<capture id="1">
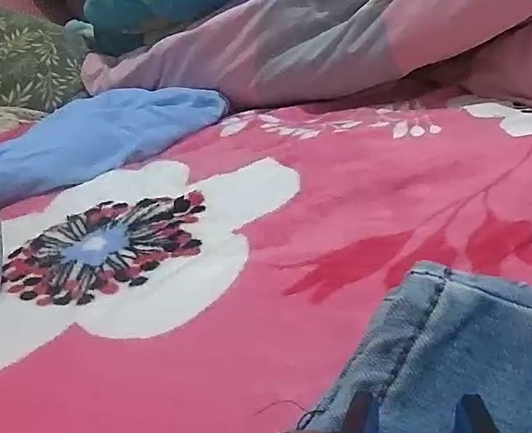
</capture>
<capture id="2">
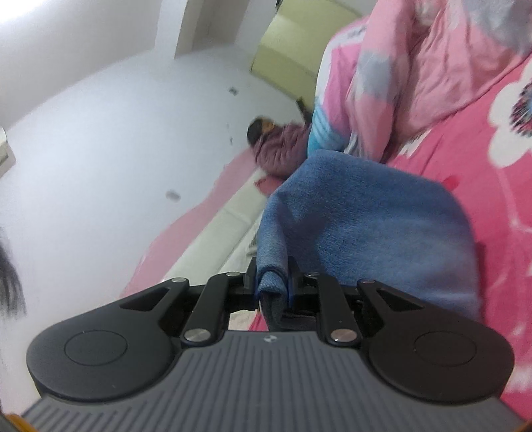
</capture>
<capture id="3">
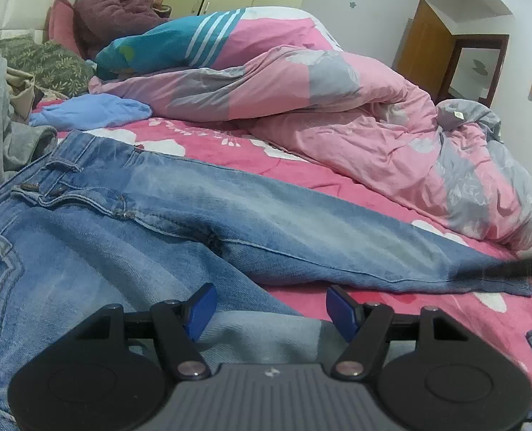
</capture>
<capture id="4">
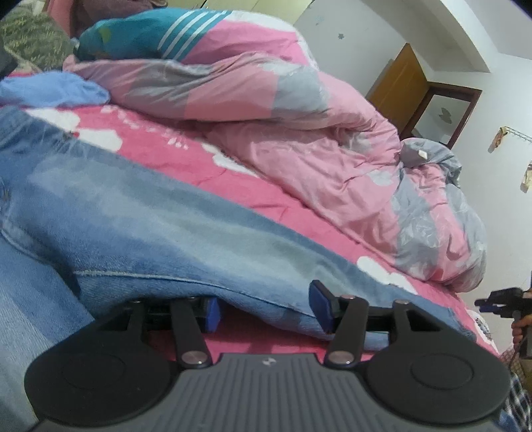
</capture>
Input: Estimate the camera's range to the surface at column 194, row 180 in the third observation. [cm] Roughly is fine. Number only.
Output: 29
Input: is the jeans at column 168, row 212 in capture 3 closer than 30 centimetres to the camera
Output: yes
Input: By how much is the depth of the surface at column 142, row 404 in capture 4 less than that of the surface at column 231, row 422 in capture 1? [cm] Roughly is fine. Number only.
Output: 17
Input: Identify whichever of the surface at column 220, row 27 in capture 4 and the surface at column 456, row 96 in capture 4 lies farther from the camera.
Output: surface at column 456, row 96 in capture 4
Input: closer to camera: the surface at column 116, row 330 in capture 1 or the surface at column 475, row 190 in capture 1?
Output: surface at column 116, row 330 in capture 1
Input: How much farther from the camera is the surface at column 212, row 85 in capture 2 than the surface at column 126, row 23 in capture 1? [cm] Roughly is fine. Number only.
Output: 127
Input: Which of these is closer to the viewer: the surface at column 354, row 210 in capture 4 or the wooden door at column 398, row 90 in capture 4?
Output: surface at column 354, row 210 in capture 4
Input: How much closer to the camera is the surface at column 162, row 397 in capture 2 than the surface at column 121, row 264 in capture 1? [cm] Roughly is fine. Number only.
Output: 31
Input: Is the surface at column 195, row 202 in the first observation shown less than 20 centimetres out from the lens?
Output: no
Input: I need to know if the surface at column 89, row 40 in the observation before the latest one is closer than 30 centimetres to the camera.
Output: no
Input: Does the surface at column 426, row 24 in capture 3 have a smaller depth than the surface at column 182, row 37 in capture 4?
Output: no
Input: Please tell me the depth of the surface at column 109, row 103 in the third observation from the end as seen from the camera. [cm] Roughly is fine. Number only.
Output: 153
